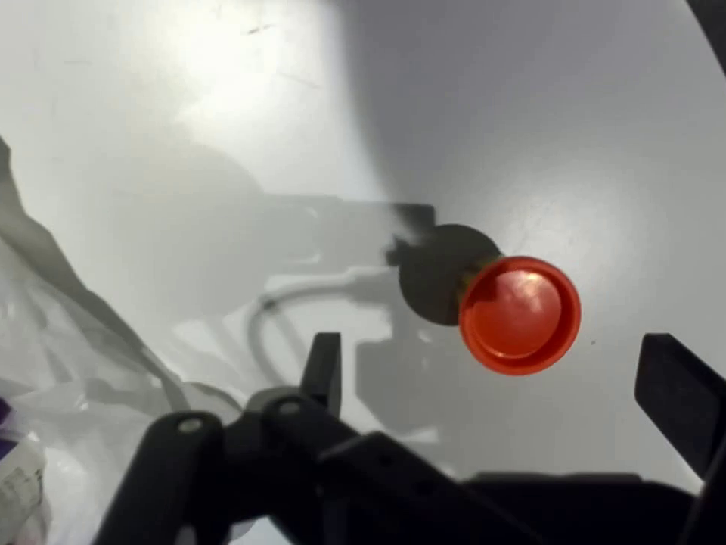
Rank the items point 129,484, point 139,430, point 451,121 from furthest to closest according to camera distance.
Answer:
point 451,121 → point 139,430 → point 129,484

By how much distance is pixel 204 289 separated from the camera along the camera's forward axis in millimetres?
283

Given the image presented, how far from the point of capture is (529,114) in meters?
0.266

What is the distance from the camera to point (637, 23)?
0.257m

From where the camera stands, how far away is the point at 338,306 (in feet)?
0.939

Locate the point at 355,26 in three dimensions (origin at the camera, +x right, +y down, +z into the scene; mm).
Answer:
(-3, -114, 257)

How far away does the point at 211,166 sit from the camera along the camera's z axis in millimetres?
270

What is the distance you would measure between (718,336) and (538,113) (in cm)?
15.8

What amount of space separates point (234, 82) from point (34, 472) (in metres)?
0.215

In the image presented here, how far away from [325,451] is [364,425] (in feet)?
0.700

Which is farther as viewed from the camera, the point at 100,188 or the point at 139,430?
the point at 100,188

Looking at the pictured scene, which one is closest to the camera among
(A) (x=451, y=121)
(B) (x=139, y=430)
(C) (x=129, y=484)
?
(C) (x=129, y=484)

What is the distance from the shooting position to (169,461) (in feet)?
0.321

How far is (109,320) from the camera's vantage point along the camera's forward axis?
0.286 m

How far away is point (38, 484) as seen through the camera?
28.2cm

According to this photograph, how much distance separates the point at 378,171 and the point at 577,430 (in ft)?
0.591

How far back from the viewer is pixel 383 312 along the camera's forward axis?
28.7 cm

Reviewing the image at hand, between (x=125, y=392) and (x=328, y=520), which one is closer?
(x=328, y=520)

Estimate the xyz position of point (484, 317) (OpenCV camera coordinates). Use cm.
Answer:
(5.2, 1.9, 23.5)

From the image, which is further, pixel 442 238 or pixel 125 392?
pixel 442 238

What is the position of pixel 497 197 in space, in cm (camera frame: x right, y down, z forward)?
(6.7, -3.7, 27.5)

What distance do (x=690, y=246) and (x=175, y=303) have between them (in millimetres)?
266

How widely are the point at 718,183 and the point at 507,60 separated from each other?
0.411ft
